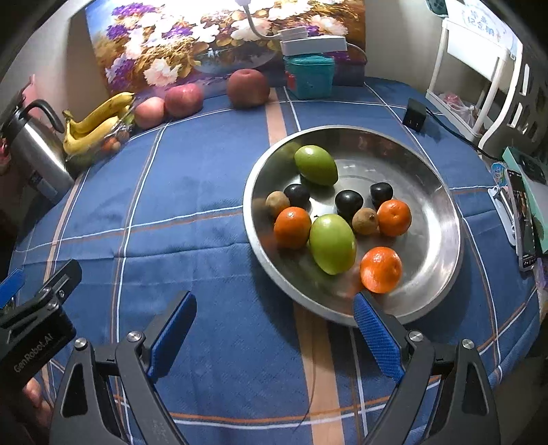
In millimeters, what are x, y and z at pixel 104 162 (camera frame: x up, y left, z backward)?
(152, 353, -314)

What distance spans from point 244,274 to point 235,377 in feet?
0.315

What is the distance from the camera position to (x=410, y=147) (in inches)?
10.26

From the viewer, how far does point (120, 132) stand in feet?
0.973

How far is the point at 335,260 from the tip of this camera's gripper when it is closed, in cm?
6.1

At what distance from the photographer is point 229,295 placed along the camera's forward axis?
0.183 metres

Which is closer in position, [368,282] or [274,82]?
[368,282]

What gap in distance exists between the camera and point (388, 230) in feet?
0.600

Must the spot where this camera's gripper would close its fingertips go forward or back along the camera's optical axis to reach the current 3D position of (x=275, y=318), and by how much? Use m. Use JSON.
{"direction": "forward", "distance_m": 0.042}

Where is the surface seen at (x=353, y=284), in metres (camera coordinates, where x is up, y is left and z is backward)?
(-0.045, -0.073, -0.178)

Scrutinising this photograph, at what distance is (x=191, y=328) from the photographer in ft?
0.559

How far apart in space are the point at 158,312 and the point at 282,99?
39.1 cm

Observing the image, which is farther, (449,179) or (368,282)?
(449,179)

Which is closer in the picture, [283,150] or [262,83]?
[283,150]

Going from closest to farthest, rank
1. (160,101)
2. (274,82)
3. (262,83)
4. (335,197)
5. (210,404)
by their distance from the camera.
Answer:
(210,404)
(335,197)
(262,83)
(160,101)
(274,82)

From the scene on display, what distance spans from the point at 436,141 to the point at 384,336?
38.5cm

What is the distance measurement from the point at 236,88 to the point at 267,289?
320mm

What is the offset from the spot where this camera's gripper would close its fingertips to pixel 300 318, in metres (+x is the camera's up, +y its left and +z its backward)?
(-0.035, -0.023, -0.040)

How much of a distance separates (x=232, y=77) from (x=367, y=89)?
303 mm

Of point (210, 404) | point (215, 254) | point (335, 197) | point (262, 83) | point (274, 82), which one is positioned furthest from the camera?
point (274, 82)

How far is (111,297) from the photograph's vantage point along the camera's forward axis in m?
0.187

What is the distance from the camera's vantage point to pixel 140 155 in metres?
0.300

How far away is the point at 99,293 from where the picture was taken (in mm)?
189

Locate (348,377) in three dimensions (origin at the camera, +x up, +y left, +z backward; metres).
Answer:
(-0.121, -0.064, -0.140)

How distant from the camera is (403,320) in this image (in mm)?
128

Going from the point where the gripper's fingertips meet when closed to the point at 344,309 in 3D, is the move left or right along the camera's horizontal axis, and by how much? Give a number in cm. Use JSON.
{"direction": "right", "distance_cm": 5.6}

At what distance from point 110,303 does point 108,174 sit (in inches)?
9.95
